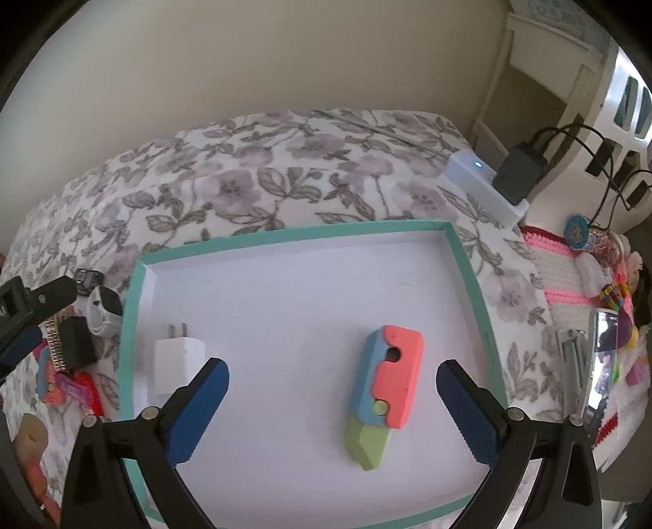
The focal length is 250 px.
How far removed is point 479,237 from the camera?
23.4cm

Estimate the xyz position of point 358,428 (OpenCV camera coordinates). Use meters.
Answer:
(0.018, 0.093, 0.144)

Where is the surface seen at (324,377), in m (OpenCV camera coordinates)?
(-0.004, 0.066, 0.173)

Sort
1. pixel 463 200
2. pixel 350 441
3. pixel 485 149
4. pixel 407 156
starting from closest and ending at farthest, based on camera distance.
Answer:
1. pixel 350 441
2. pixel 463 200
3. pixel 407 156
4. pixel 485 149

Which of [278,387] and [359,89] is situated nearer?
[278,387]

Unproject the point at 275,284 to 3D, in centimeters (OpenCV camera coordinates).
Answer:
(-4.6, -0.2, 20.4)

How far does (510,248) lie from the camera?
0.754 ft

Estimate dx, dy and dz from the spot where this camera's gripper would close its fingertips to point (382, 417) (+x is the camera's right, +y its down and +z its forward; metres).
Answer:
(0.032, 0.048, 0.015)

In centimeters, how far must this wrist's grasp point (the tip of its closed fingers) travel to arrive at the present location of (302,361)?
5.7

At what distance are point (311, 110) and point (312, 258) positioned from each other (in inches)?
11.64

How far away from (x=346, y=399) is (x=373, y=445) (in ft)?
0.132

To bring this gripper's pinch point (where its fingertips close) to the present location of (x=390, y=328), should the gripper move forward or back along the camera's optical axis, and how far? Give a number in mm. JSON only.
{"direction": "forward", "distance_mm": 39}

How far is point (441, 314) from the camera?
19.5cm

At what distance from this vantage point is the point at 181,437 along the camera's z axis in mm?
59

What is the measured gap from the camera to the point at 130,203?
0.245 metres

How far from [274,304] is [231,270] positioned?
52 millimetres

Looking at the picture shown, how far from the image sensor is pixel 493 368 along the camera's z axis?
6.09 inches

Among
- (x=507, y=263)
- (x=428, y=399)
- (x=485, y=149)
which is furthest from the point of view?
(x=485, y=149)

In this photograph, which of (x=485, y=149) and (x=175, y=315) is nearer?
(x=175, y=315)

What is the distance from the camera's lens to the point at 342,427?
0.517ft

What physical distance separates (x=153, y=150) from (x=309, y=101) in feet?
0.970

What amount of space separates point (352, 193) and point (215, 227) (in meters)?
0.146

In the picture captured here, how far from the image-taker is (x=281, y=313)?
0.636ft

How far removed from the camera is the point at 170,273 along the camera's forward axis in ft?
0.680

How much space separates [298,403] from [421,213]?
0.215m

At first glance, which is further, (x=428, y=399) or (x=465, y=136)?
(x=465, y=136)

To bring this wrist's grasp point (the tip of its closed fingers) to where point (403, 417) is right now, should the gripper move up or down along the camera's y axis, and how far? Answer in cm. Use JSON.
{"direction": "down", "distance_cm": 4.9}
